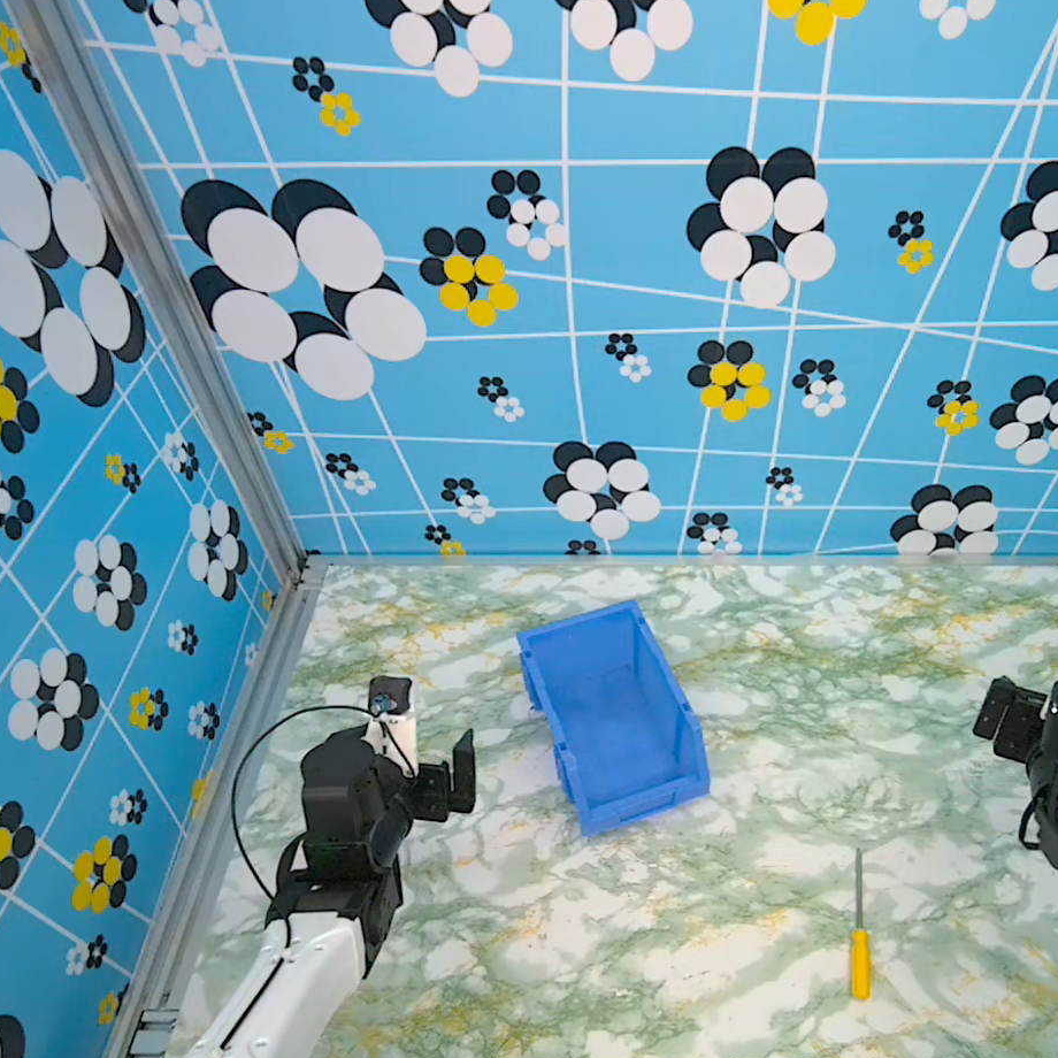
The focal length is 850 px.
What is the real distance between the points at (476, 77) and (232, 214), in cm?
30.0
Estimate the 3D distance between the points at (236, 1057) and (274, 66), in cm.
84.0
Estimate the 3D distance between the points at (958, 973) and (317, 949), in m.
0.626
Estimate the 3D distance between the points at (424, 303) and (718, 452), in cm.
40.8
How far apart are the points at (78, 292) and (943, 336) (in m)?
0.916
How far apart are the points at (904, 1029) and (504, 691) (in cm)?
59.4
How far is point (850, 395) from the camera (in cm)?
106.6
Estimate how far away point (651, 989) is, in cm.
85.0
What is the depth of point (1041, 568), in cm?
121.7
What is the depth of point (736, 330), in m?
1.000
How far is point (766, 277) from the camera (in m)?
0.947
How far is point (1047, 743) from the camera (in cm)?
70.4
